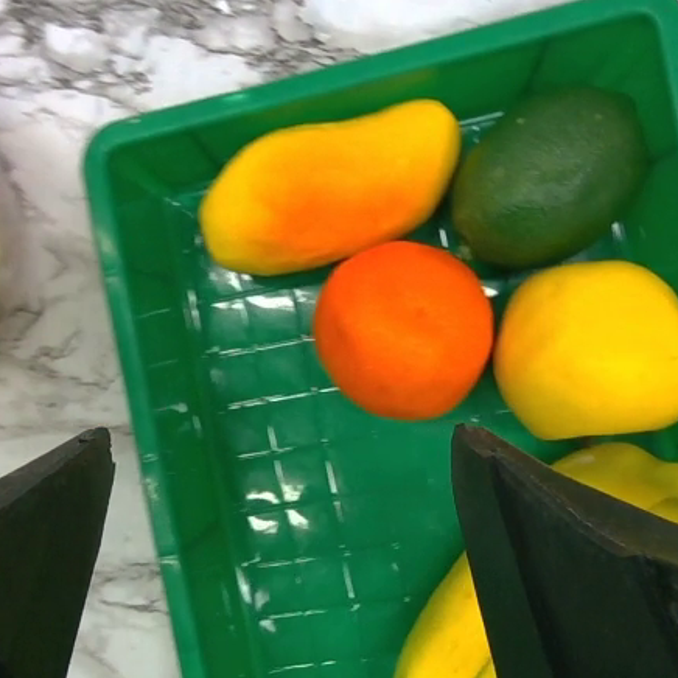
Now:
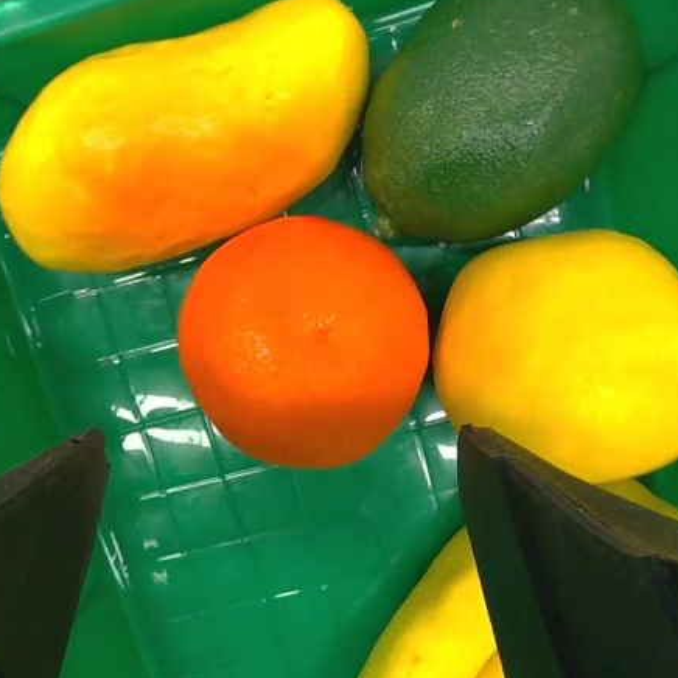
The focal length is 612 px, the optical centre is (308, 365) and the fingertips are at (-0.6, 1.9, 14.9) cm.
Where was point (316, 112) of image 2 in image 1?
[423, 173]
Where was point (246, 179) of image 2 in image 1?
[371, 214]
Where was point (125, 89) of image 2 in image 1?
[298, 151]
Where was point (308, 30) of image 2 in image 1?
[421, 120]
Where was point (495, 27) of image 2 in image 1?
[546, 123]
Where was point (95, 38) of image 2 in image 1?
[283, 118]
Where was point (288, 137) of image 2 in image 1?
[402, 188]
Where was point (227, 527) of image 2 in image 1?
[321, 488]
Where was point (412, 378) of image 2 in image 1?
[479, 356]
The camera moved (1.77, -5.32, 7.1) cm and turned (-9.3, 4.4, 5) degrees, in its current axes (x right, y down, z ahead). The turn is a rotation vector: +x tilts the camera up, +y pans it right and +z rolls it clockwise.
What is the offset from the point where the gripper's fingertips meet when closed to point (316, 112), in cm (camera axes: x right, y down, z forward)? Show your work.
Match in image 1: (423, 173)
Lens distortion: small
With the camera's turn undone = (423, 173) rotated by (9.3, -4.4, -5) degrees = (359, 52)
Parallax in y = 52 - 112 = -60 px
Pixels from centre = 52 - 365 = -313 px
Depth = (focal length · move down - pixels from centre · move ahead) / parallax = (612 · (-5.32) - (-313) · 7.1) / (-60) = (-3255.84 - (-2222.3)) / (-60) = -1033.54 / (-60) = 17.2 cm
Right of the camera = (x - centre x) · depth / focal length = (316 - 308) · 17.2 / 612 = 0.2 cm
Down from the camera = (y - centre y) · depth / focal length = (112 - 365) · 17.2 / 612 = -7.1 cm
From the fingertips = (right, down, depth) - fingertips = (0.2, -7.1, 17.2) - (-0.6, 1.9, 14.9) = (0.8, -9.0, 2.3) cm
If I closed now, would that point be between the fingertips? no
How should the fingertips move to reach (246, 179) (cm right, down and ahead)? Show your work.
Match in image 1: (371, 214)
Lens distortion: small
With the camera's turn undone = (371, 214) rotated by (9.3, -4.4, -5) degrees = (307, 101)
Parallax in y = 101 - 179 = -78 px
Pixels from centre = 101 - 365 = -264 px
Depth = (focal length · move down - pixels from centre · move ahead) / parallax = (612 · (-5.32) - (-264) · 7.1) / (-78) = (-3255.84 - (-1874.4)) / (-78) = -1381.44 / (-78) = 17.7 cm
Right of the camera = (x - centre x) · depth / focal length = (246 - 308) · 17.7 / 612 = -1.8 cm
Down from the camera = (y - centre y) · depth / focal length = (179 - 365) · 17.7 / 612 = -5.4 cm
From the fingertips = (right, down, depth) - fingertips = (-1.8, -5.4, 17.7) - (-0.6, 1.9, 14.9) = (-1.2, -7.3, 2.8) cm
If I closed now, would that point be between the fingertips? no
